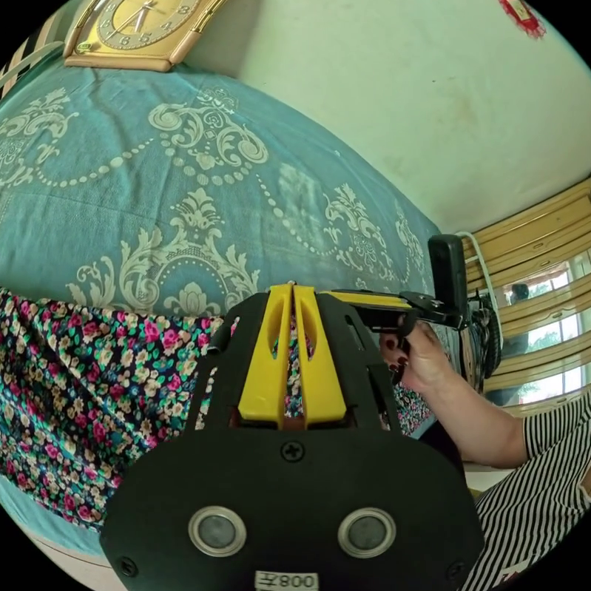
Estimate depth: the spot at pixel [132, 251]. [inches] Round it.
About 8 inches.
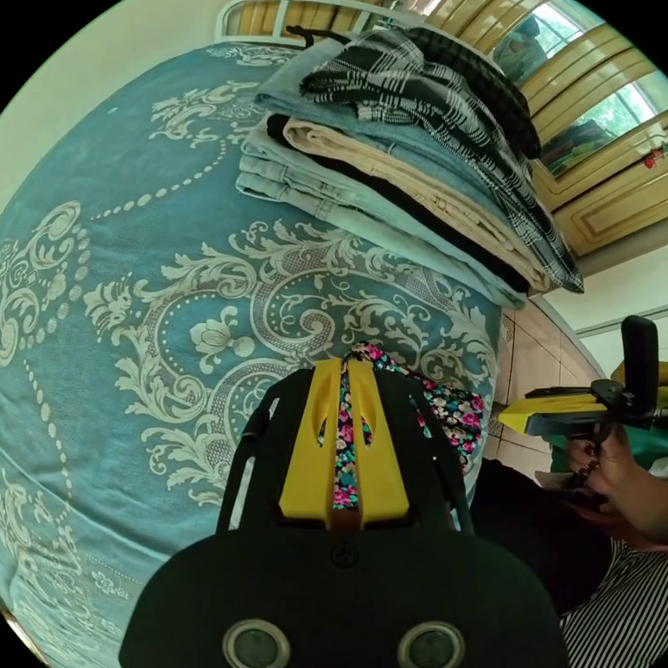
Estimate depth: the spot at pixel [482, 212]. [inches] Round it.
About 9 inches.
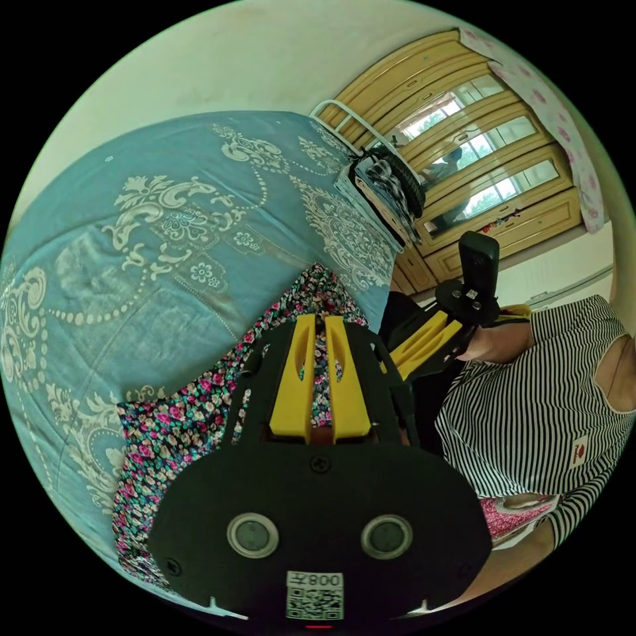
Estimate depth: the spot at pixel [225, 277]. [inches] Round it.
About 13 inches.
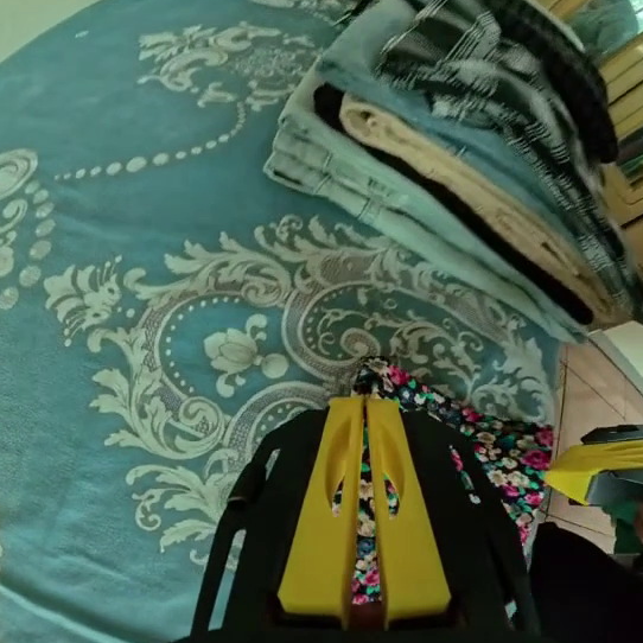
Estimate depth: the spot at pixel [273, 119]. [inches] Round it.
About 15 inches.
